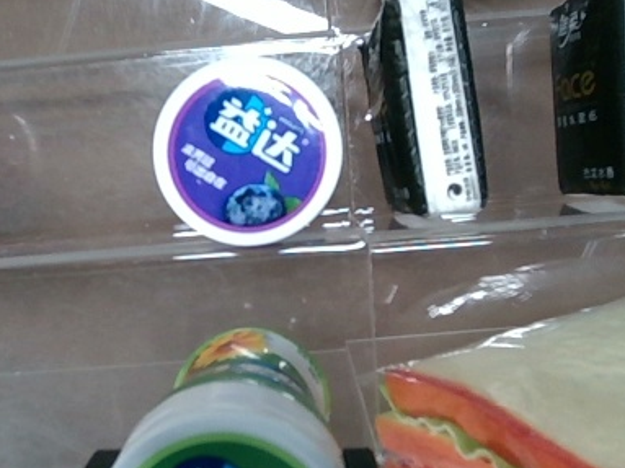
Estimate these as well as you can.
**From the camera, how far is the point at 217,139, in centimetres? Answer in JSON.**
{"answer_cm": 18.0}

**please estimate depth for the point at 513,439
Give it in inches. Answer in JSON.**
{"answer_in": 5.9}

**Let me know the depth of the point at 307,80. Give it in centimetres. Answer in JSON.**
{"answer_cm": 18.1}

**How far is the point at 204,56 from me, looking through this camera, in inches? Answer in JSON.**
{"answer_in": 13.4}

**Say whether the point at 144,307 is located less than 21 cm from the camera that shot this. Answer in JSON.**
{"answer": false}

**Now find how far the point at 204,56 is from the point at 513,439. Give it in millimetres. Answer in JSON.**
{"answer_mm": 262}

